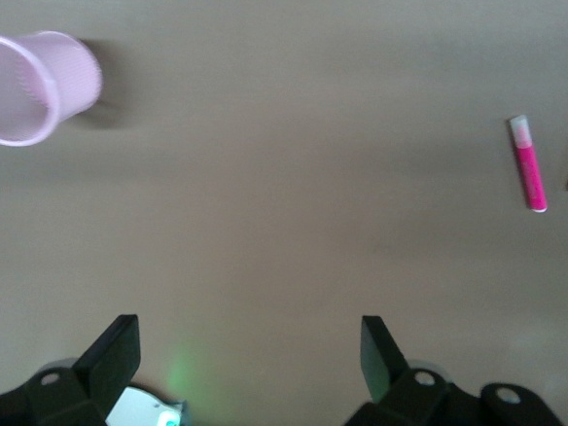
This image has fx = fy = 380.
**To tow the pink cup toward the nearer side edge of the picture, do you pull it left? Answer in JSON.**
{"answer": "yes"}

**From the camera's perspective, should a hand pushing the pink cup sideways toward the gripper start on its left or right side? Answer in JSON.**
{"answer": "left"}

